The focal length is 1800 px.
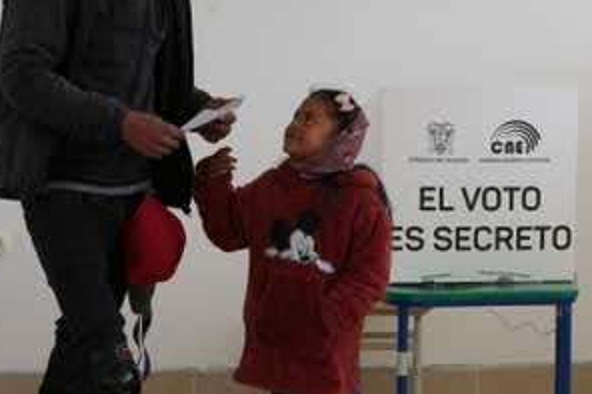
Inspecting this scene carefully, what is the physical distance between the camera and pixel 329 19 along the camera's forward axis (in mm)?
6018

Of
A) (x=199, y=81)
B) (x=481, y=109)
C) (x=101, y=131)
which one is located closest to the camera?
(x=101, y=131)

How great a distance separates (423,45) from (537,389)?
4.10 ft

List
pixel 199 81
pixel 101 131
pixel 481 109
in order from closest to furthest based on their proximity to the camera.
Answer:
pixel 101 131 < pixel 481 109 < pixel 199 81

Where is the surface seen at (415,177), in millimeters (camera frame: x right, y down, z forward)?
(304, -51, 4595)

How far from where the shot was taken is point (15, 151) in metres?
3.84

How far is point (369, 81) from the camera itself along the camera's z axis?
6.06 m

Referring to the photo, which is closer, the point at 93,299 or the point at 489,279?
the point at 93,299

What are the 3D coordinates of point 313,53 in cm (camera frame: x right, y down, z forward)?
(6, -48, 602)

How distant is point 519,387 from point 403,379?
1714mm

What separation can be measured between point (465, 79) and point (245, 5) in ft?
2.57

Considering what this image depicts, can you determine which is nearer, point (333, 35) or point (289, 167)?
point (289, 167)

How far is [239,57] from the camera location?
599cm

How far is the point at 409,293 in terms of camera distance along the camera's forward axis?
15.0ft

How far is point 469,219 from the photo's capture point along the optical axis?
4618 mm

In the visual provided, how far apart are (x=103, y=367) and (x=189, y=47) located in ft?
2.51

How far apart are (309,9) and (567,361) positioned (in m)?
1.83

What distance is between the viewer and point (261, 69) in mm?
6002

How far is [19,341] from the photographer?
6.00 m

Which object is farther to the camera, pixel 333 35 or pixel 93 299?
pixel 333 35

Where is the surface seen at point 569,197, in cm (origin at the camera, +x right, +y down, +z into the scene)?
(71, 0, 465)

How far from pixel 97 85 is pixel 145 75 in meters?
0.13

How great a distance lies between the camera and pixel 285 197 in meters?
4.13
